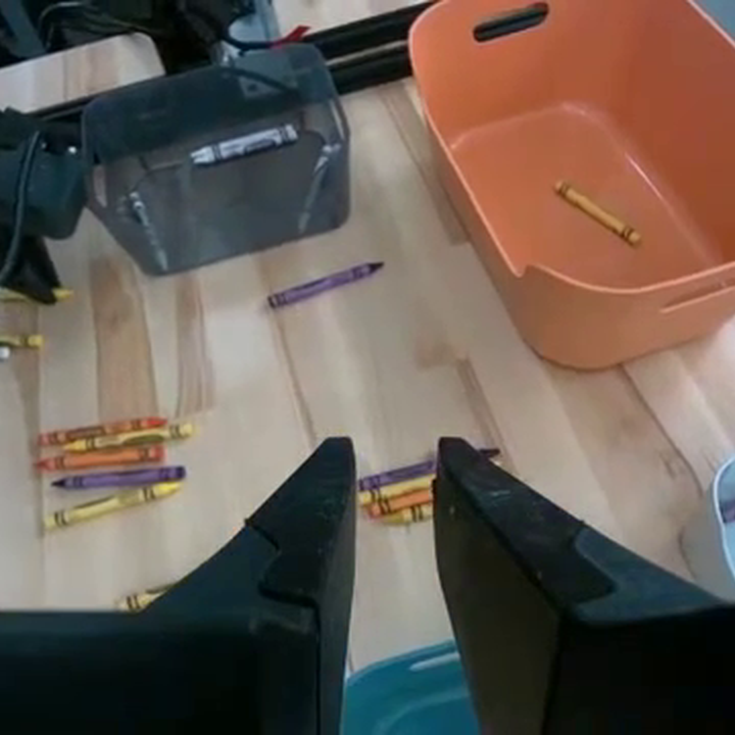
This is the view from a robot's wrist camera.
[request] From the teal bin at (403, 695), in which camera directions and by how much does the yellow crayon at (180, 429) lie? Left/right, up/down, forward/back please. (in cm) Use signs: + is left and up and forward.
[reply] 14.3, 12.6, 11.6
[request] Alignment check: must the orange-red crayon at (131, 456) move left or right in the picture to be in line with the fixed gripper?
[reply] right
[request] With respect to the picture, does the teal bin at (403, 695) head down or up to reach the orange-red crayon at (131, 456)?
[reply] up
